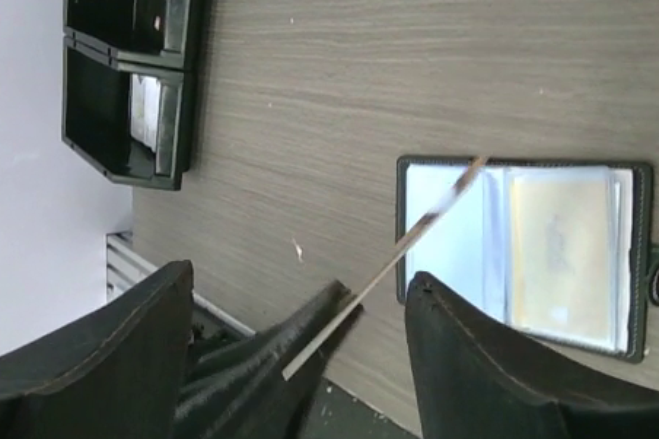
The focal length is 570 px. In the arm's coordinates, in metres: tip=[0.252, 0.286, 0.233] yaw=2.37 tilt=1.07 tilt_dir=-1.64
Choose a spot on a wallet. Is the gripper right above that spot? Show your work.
Wallet: at (546, 245)
Where the gripper would land: (620, 211)
Error right in the image ≈ -0.038 m
Error up in the image ≈ -0.023 m
Image right, in the arm's axes = (cos(yaw), sin(yaw)) = (cos(2.37), sin(2.37)) = (-0.717, 0.697)
Image up, in the arm's axes = (-sin(yaw), cos(yaw)) = (-0.697, -0.717)
Move = error right × image right + error up × image up = -0.038 × (-0.717, 0.697) + (-0.023) × (-0.697, -0.717) = (0.043, -0.010) m
Target = tip + move = (0.252, 0.286) + (0.043, -0.010) = (0.295, 0.276) m
Length of the move = √(0.043² + (-0.010)²) = 0.044 m
Lined up (within 0.02 m)? 0.044 ≥ 0.02, so no
